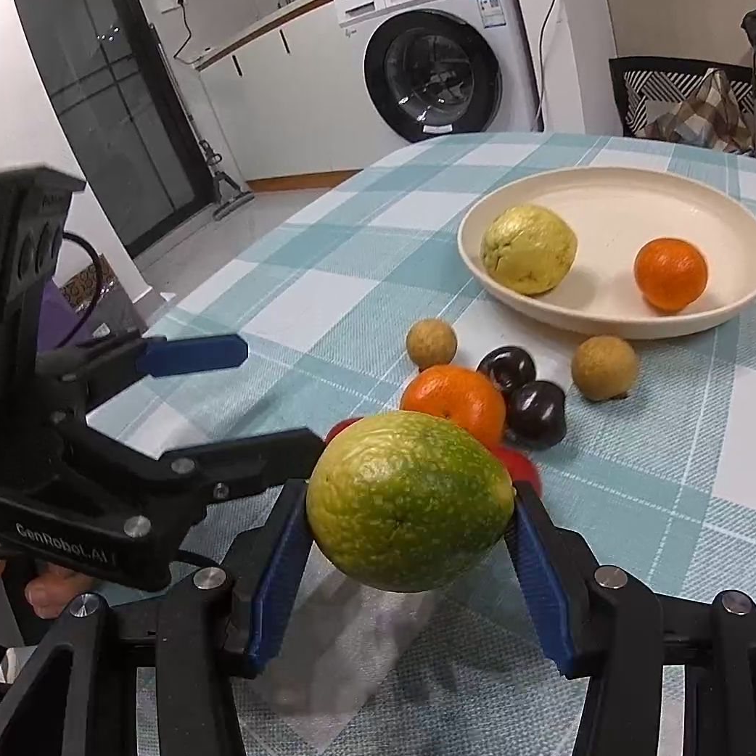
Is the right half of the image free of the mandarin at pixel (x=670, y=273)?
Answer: no
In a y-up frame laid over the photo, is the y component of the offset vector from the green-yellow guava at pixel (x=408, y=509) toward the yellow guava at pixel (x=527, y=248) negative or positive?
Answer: positive
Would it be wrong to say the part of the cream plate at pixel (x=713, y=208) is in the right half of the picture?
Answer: no
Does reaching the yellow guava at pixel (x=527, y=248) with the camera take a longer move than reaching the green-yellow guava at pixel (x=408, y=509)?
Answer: yes
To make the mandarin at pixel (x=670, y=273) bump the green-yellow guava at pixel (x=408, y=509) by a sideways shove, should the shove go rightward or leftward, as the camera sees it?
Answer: leftward
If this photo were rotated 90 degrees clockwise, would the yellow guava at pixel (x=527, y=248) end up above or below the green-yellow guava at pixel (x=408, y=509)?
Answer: below
